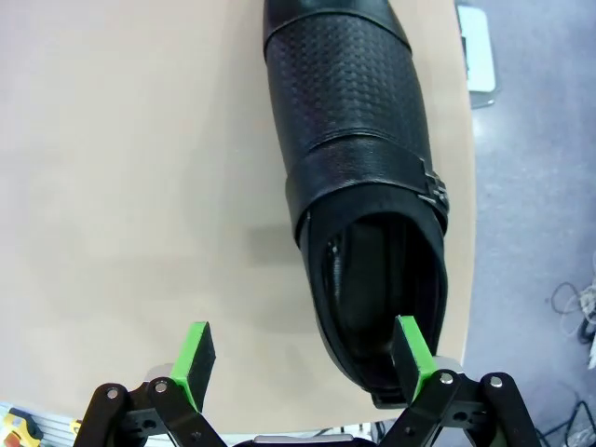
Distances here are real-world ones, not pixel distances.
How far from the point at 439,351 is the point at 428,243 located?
0.173 m

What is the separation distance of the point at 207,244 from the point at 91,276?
0.368 feet

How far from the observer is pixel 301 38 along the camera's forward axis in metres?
0.153

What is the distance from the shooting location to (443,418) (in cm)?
8.3

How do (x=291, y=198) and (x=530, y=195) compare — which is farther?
(x=530, y=195)

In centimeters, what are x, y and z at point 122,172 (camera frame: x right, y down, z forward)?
(-12.7, -4.2, 21.9)

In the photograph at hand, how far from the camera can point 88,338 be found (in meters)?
0.266

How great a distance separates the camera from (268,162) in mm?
217

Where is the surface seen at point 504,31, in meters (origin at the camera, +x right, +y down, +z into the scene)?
(0.773, -0.749, 0.941)

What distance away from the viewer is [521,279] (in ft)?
4.084

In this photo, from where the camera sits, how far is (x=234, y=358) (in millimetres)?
268

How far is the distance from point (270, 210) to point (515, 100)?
1252 mm

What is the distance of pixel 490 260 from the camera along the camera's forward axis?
121.8 cm

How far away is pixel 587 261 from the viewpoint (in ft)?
4.005

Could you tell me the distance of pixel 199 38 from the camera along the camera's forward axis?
0.190m

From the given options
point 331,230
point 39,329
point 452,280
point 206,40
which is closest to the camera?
point 331,230

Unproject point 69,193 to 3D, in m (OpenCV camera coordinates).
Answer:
(-0.180, -0.030, 0.223)

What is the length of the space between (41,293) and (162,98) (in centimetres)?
22.0

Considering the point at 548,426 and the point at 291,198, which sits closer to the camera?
the point at 291,198

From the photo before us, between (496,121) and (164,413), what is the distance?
132.1cm

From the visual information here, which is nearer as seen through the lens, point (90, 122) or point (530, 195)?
point (90, 122)

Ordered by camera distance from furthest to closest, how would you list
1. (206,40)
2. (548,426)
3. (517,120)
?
(548,426) → (517,120) → (206,40)

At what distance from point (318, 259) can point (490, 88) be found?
28.23 inches
